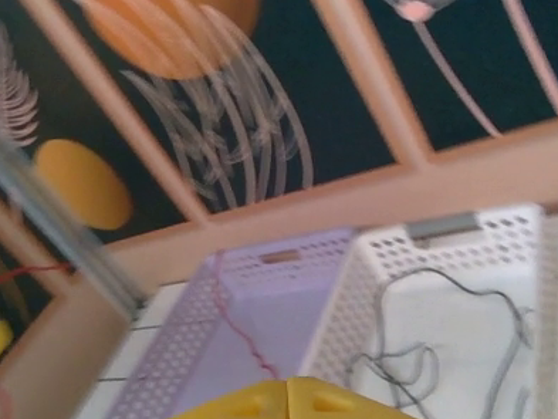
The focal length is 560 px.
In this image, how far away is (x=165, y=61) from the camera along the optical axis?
68.9 cm

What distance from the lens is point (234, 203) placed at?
0.81m

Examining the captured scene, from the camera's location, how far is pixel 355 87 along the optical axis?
0.63 meters

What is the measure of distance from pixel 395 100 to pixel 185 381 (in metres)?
0.44

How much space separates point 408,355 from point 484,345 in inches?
3.11

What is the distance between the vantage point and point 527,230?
554 mm

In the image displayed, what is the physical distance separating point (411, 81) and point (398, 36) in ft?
0.17

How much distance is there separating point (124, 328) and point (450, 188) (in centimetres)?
65.0

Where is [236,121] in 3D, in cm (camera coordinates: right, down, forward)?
(-5.4, -11.2, 71.2)

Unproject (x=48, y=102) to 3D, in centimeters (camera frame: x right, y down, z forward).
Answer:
(-33.2, -15.4, 80.2)

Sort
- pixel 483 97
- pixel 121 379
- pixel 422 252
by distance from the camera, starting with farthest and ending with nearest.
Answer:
pixel 121 379
pixel 422 252
pixel 483 97

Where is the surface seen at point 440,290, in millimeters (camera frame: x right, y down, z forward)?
(180, 90, 626)

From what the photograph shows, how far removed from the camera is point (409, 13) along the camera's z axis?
0.56m

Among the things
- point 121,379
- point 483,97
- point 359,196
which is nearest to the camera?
point 483,97

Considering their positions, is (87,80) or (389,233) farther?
(87,80)

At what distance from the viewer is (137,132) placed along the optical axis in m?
0.78

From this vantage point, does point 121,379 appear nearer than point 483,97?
No

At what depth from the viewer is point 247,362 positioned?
707 mm

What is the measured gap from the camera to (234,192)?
2.609 feet

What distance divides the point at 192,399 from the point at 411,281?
1.020 ft

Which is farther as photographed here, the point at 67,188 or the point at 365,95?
the point at 67,188

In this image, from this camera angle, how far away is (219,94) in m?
0.69

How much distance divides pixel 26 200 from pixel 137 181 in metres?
0.21
